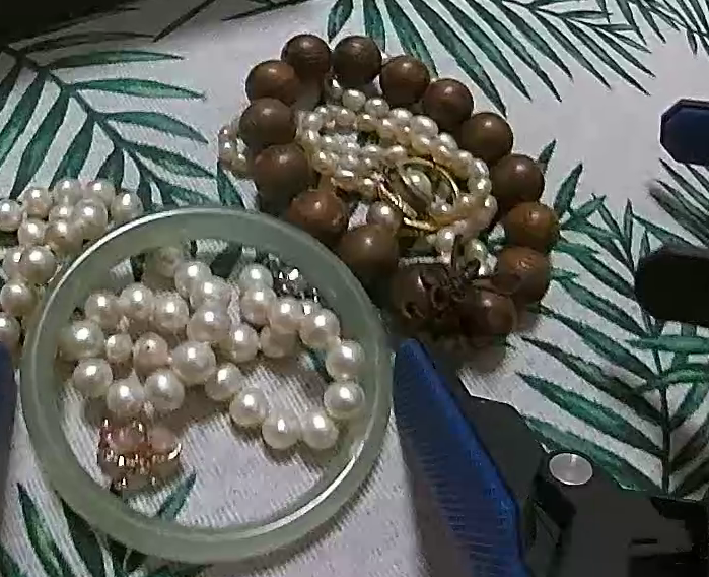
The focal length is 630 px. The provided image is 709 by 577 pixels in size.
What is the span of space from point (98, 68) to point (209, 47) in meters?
0.033

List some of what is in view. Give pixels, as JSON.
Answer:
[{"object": "pale green jade bangle", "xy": [206, 538]}, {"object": "brown wooden bead bracelet", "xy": [488, 137]}]

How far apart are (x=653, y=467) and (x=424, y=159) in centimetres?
9.4

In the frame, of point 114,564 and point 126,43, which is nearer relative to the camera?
point 114,564

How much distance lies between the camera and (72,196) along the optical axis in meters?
0.132

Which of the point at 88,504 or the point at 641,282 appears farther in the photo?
the point at 641,282

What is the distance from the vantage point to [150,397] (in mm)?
112

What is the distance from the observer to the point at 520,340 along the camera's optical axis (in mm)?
141

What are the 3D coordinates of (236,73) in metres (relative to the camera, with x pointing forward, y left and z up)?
(0.164, 0.032, 0.059)

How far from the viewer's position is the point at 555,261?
15.3 centimetres

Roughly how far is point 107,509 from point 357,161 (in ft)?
0.313

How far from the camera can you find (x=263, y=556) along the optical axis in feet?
0.359

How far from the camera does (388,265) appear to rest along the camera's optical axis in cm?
13.3

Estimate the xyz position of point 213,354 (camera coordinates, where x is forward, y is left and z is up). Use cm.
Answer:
(12.1, 2.7, -1.3)

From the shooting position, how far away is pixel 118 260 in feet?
0.389

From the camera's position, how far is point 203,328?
4.74 inches

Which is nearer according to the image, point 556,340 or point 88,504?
point 88,504

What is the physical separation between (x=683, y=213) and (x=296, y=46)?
124 mm
